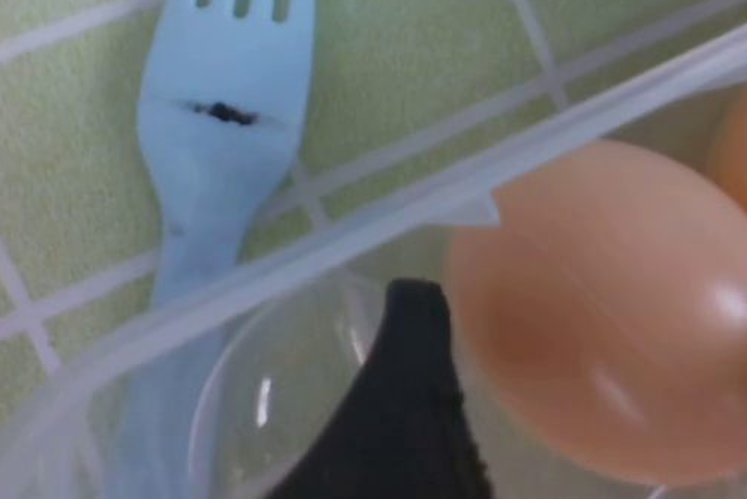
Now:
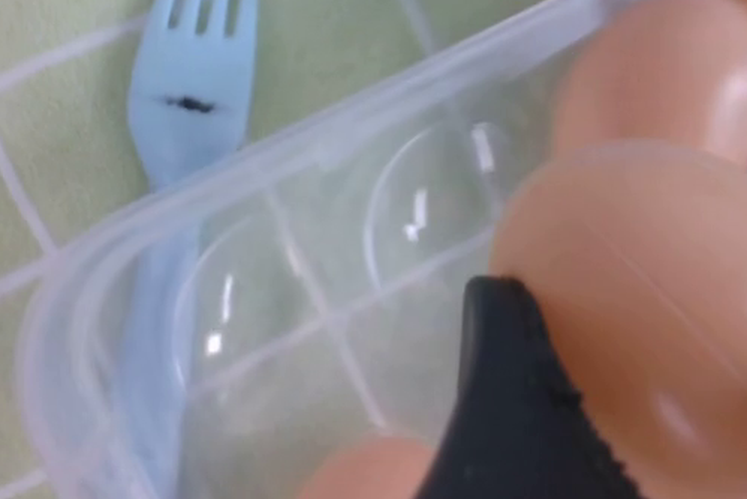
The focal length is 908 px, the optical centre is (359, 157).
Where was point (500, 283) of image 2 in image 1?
on the gripper
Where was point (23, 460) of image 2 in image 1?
out of view
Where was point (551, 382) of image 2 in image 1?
on the gripper
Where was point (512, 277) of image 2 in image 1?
on the gripper
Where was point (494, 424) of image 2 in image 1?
on the gripper
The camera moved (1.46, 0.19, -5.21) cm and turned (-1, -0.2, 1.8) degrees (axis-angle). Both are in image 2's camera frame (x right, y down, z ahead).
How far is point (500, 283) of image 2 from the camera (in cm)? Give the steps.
Match in image 1: it moves with the camera, so can't triangulate
Estimated depth ≈ 11.5 cm
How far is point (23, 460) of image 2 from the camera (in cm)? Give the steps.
Match in image 1: out of view, so can't triangulate
Estimated depth ≈ 19.2 cm
